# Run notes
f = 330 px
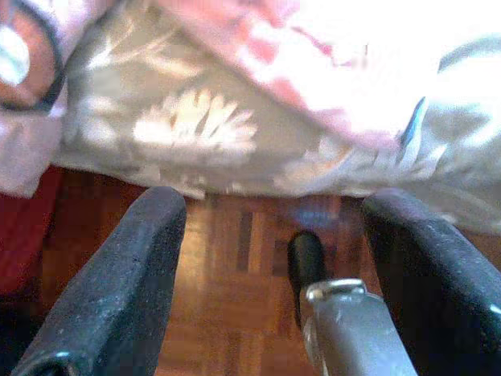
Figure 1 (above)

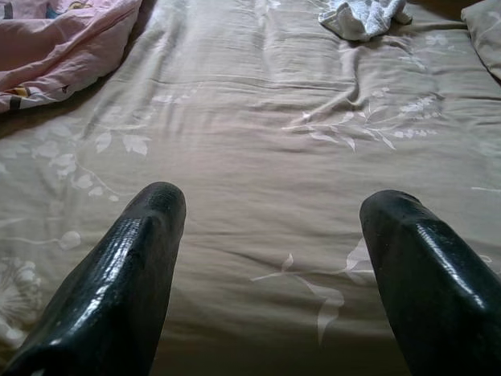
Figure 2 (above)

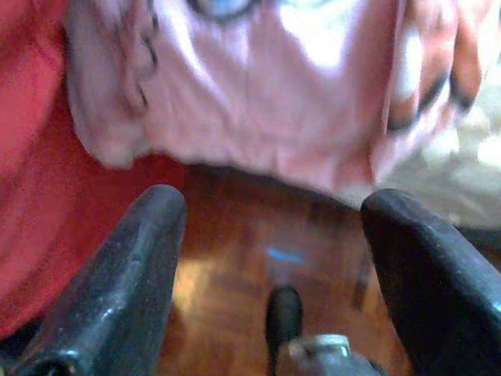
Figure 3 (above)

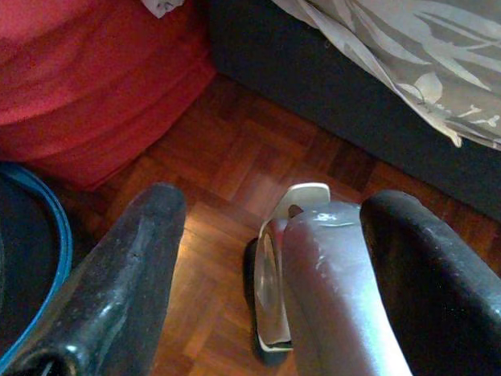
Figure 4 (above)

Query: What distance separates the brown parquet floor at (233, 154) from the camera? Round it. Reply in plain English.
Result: Estimated at 0.61 m.
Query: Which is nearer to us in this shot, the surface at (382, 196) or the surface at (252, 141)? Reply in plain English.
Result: The nearer one is the surface at (382, 196).
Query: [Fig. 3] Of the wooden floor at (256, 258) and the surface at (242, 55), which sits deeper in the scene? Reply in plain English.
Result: The wooden floor at (256, 258) is the farther one.
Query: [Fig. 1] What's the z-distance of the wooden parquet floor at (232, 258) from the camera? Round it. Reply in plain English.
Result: The camera is 0.68 m from the wooden parquet floor at (232, 258).
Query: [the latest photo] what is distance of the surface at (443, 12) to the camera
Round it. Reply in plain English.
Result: I'd estimate 0.27 m.
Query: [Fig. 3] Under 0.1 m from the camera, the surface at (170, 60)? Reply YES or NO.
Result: NO
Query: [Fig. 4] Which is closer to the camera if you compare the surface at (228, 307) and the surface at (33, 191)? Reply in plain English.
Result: That's the surface at (33, 191).
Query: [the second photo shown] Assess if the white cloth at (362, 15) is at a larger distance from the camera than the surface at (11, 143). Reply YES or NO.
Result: YES
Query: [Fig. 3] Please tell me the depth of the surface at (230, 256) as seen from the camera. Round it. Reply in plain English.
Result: 0.67 m from the camera.
